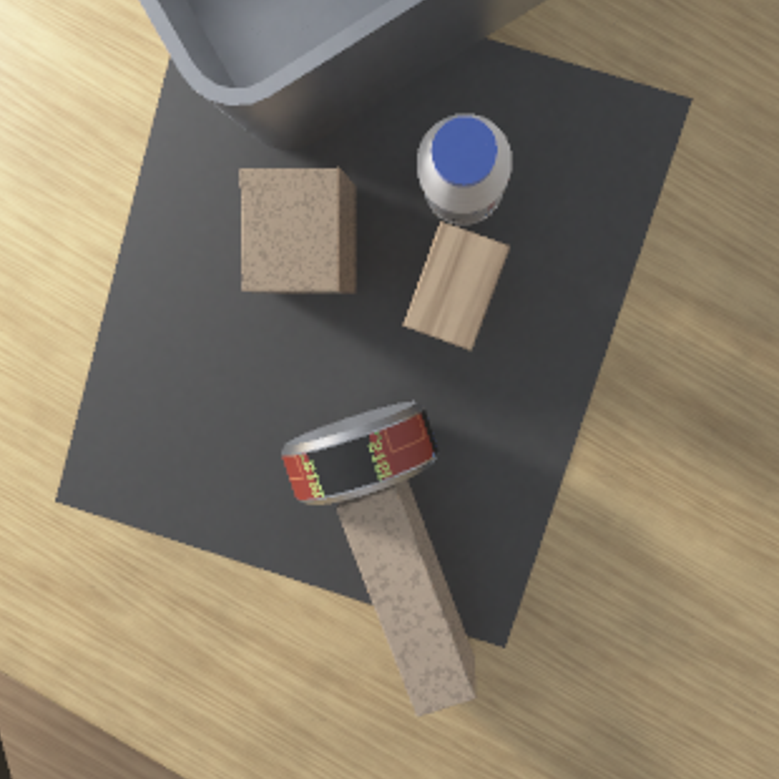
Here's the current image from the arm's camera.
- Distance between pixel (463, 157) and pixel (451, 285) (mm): 61
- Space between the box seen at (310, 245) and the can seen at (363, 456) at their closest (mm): 70
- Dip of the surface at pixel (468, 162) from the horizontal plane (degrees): 0
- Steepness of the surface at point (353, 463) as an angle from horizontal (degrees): 2
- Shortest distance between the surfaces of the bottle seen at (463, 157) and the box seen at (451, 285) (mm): 11
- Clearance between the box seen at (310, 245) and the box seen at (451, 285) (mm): 40
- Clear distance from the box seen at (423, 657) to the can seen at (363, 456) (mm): 5
